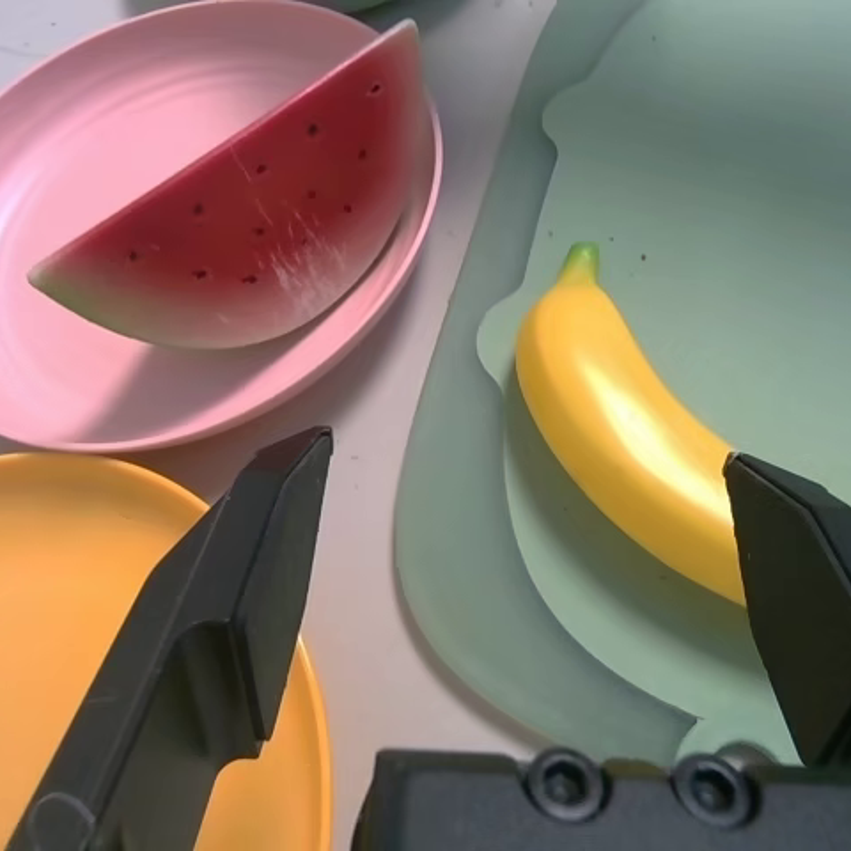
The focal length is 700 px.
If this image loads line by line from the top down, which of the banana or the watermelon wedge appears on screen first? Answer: the watermelon wedge
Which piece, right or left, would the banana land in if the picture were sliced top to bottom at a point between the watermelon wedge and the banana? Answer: right
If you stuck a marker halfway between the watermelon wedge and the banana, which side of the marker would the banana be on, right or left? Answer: right
